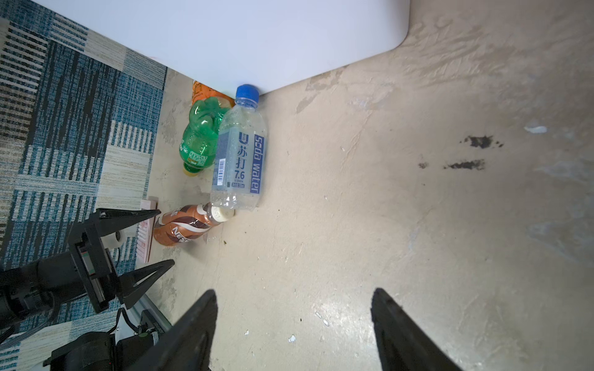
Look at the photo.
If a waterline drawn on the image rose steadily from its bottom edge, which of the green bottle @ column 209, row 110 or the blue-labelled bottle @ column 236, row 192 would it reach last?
The green bottle.
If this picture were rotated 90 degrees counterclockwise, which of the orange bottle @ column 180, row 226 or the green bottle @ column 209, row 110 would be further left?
The green bottle.
